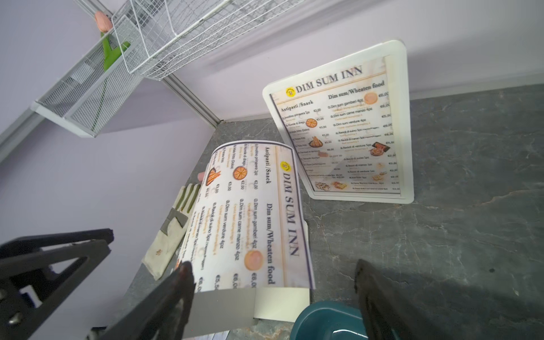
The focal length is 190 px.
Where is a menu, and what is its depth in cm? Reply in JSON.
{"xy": [244, 248], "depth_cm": 14.9}
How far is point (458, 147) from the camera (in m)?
0.292
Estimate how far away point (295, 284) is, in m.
0.141
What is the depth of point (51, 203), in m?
0.476
